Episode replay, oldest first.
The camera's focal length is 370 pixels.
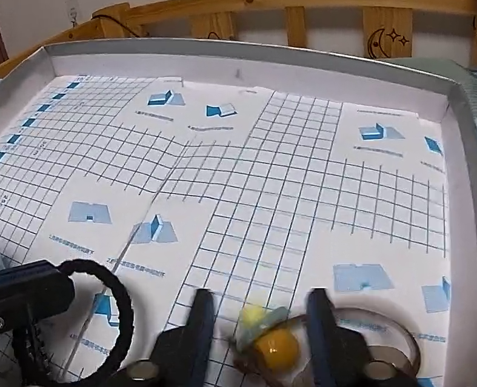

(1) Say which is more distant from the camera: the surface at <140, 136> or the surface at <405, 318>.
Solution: surface at <140, 136>
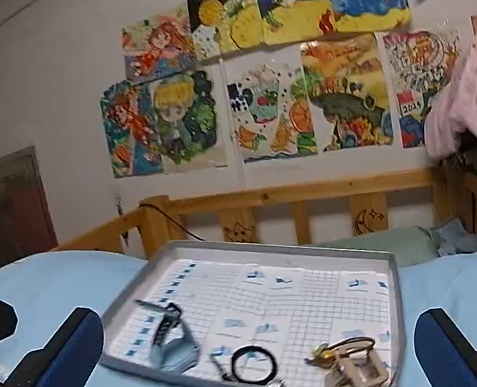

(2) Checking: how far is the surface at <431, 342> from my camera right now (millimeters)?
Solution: 88
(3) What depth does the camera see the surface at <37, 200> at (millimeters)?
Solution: 1652
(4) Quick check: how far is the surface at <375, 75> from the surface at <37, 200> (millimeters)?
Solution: 1581
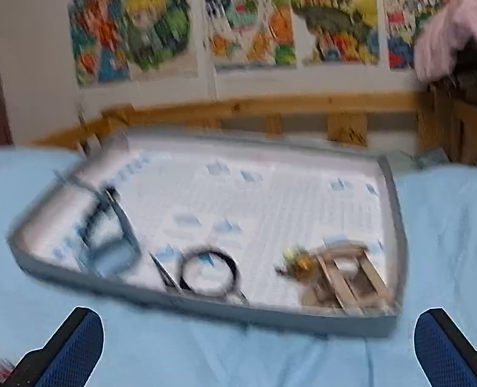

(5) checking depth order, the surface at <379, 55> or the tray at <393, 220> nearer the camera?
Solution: tray at <393, 220>
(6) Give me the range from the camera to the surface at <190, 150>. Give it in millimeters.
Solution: 477
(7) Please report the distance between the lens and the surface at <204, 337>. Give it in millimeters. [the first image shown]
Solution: 94
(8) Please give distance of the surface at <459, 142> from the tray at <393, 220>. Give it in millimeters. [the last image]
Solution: 753
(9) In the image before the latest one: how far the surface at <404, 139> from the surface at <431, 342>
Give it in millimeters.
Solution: 1123
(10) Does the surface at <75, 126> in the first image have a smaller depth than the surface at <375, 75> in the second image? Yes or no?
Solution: yes
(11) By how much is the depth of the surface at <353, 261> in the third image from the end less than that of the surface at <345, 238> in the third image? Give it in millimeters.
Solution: 170
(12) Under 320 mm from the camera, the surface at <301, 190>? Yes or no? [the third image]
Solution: no
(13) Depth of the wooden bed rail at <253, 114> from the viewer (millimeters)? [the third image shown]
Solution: 1103
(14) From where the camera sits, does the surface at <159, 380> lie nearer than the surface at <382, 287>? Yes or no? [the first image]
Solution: yes
